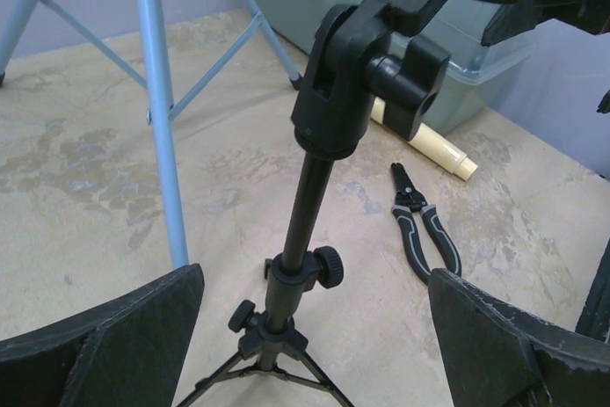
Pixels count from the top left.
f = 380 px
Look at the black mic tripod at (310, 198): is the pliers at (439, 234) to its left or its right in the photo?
right

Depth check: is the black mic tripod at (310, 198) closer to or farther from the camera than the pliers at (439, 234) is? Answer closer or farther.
closer

